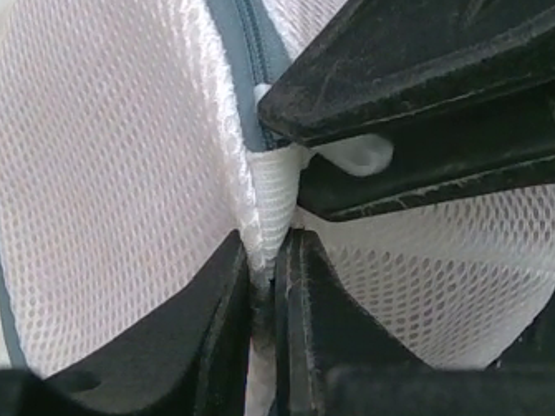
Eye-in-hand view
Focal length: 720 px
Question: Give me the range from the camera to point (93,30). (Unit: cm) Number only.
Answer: 17.4

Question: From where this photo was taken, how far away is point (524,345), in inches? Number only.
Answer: 14.2

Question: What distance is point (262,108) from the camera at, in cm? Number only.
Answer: 12.5

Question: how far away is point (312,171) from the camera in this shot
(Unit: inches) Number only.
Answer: 5.3

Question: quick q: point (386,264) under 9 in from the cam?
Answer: Yes

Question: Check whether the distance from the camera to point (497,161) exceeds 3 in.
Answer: Yes

